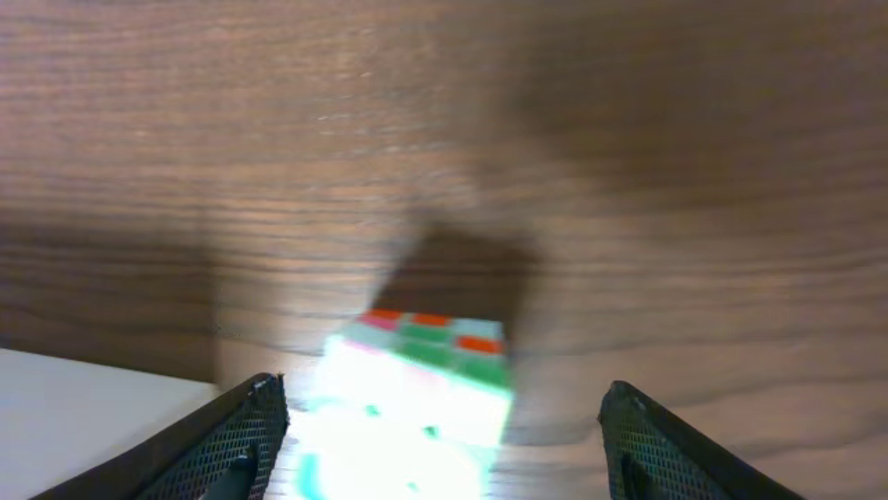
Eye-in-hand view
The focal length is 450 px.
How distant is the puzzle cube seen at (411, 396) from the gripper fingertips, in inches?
1.4in

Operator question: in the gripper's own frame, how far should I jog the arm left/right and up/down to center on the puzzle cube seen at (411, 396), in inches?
0.3in to the left, then 0.8in down

